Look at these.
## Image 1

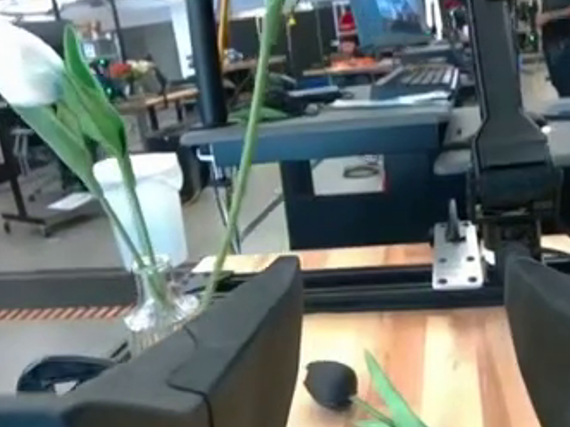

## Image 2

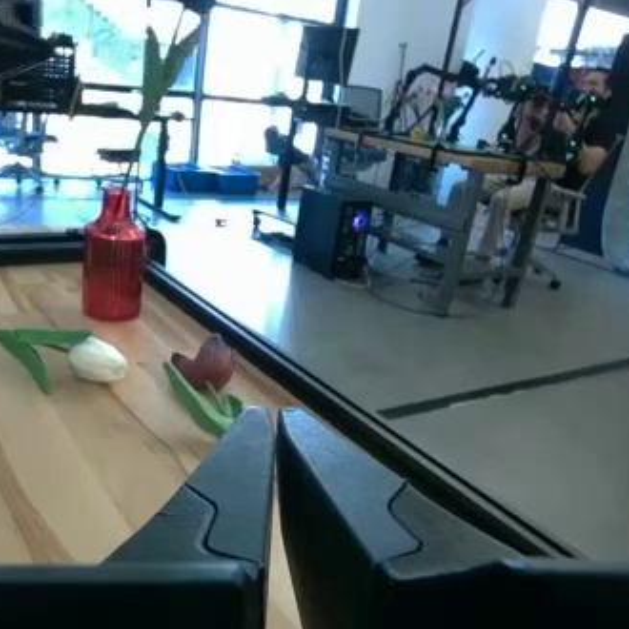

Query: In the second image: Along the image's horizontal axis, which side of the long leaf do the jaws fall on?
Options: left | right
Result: right
